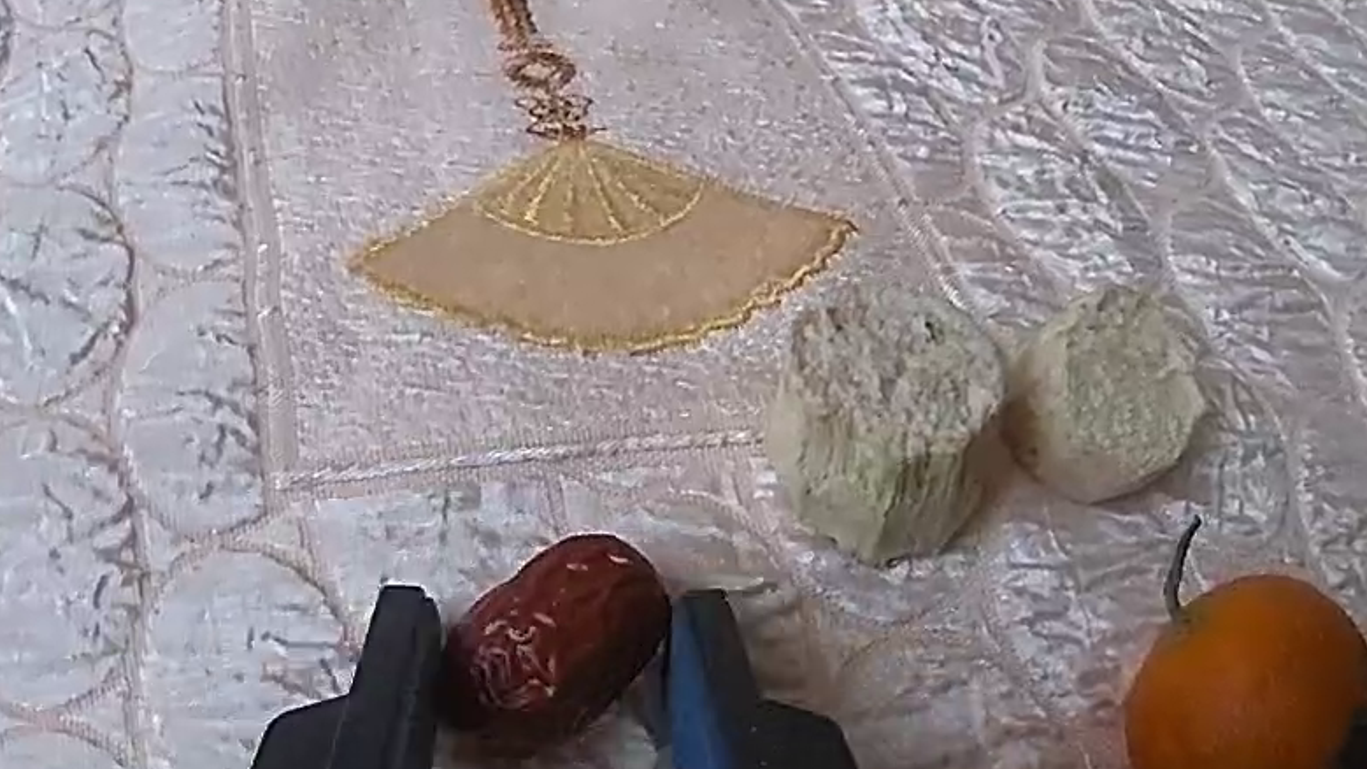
What's the physical length of the wrinkled red date at (544, 652)? Report lengths in inches. A rough figure will do. 1
Would the wrinkled red date at (544, 652) make it through a 2 in-wide passage? True or false? True
What is the distance between the camera and the orange at (1246, 692)? Report lengths in inches. A rough figure will do. 4
Where along the depth axis is the wrinkled red date at (544, 652), counting from the camera? Report lengths in inches. A rough figure will do. 5
